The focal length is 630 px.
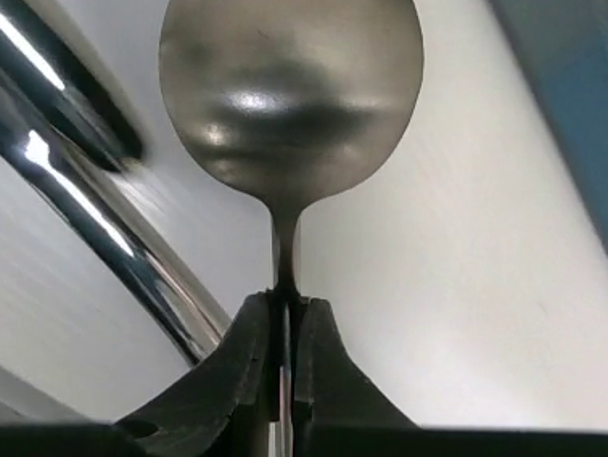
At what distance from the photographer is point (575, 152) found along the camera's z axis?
0.565ft

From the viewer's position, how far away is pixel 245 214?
0.17 m

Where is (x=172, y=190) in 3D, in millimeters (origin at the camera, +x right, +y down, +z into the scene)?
(-32, -9, 157)

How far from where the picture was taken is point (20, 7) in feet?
0.41

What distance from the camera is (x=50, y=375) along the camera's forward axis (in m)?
0.18

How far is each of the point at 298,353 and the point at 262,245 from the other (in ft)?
0.23

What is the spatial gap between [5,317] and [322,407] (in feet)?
0.39

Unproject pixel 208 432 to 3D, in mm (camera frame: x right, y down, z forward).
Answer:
(-11, 24, 73)

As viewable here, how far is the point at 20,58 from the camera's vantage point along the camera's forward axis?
13.1 cm

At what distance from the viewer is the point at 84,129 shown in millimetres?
143

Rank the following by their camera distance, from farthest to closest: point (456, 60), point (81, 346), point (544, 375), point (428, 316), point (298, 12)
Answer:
point (544, 375) → point (428, 316) → point (81, 346) → point (456, 60) → point (298, 12)

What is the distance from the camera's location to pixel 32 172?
145mm

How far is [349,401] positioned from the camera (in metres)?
0.09

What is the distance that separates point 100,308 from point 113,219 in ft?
0.10

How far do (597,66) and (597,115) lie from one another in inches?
0.57

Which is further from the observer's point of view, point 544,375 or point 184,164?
point 544,375

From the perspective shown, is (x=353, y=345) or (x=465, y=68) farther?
(x=353, y=345)

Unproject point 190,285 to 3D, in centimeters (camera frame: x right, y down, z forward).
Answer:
(-3.1, 1.6, 17.4)

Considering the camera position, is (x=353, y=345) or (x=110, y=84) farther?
(x=353, y=345)

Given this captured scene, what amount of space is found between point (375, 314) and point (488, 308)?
0.127ft

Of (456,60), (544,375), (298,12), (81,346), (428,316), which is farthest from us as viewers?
(544,375)

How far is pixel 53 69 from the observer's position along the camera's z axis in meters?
0.13

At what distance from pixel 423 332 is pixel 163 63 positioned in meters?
0.12
